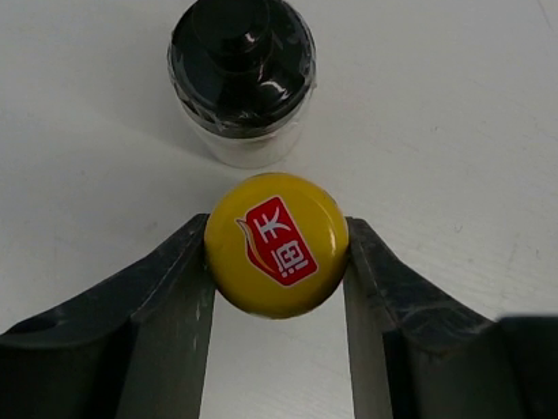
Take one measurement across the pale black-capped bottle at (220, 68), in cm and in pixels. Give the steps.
Physical size ~ 5.5 cm
Endpoints: (169, 52), (308, 96)
Apparent size = sqrt((308 - 169)**2 + (96 - 52)**2) = 146 px
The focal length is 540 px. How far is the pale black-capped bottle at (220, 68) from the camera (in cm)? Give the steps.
Depth = focal length * physical size / apparent size = 540 * 5.5 / 146 = 20.3 cm
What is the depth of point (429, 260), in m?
0.310
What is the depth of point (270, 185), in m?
0.122
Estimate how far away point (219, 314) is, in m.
0.298
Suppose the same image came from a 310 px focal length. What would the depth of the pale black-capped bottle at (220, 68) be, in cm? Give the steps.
Depth = focal length * physical size / apparent size = 310 * 5.5 / 146 = 11.7 cm
